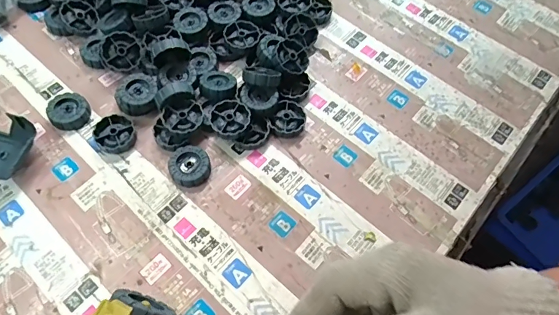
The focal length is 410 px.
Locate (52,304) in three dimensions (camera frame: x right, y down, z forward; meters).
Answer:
(-0.189, 0.123, 0.340)

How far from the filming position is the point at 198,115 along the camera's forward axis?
0.400m

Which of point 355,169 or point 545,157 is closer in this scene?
point 355,169

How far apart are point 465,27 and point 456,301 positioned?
370 mm

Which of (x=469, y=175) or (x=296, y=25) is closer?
(x=469, y=175)

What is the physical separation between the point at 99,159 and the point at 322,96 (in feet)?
0.774

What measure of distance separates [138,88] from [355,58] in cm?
24.0

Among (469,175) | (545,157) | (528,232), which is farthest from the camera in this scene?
(545,157)

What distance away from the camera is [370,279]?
0.253m

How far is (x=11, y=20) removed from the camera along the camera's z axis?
47.0 centimetres

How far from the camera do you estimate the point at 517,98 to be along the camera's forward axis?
0.445 meters

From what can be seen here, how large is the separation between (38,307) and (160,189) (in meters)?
0.137

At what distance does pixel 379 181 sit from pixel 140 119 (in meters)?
0.248

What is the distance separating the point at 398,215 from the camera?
15.11 inches

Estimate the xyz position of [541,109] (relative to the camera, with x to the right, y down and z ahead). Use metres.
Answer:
(0.284, -0.052, 0.442)

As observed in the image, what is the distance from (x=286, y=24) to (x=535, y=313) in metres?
0.355

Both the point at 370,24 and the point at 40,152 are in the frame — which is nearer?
the point at 40,152

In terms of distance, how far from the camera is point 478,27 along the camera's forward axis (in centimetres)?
48.9

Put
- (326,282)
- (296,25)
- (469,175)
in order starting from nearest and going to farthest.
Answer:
(326,282), (469,175), (296,25)

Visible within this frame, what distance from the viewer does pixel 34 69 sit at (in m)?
0.443

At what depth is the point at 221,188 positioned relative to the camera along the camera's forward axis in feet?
1.277

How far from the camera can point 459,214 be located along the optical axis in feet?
1.266

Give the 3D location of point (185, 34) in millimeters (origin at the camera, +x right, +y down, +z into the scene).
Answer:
(-103, -135, 449)
